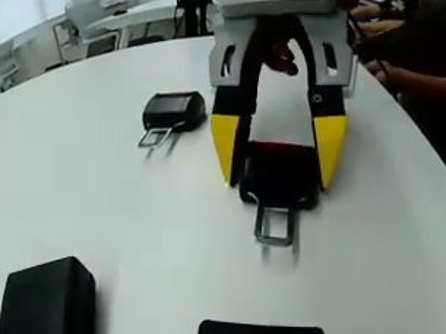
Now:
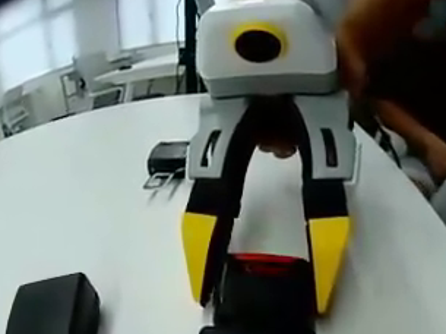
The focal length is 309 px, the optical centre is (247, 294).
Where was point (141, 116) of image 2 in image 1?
[136, 64]
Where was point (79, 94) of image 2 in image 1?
[73, 42]
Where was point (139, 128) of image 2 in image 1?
[135, 77]
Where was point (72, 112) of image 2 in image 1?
[66, 60]
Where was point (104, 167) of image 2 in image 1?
[97, 124]
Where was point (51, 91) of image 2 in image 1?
[43, 42]
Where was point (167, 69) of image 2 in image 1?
[164, 12]
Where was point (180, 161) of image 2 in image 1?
[179, 115]
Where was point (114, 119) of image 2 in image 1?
[109, 69]
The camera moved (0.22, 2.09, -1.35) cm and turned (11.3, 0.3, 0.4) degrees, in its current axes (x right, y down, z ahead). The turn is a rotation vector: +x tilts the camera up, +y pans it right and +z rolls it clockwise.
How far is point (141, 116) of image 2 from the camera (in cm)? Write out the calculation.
Match in image 1: (136, 64)
Lens distortion: too large to triangulate
Depth by eye ~ 46.0 cm
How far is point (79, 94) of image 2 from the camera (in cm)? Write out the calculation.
Match in image 1: (73, 42)
Lens distortion: too large to triangulate
Depth by eye ~ 262.5 cm
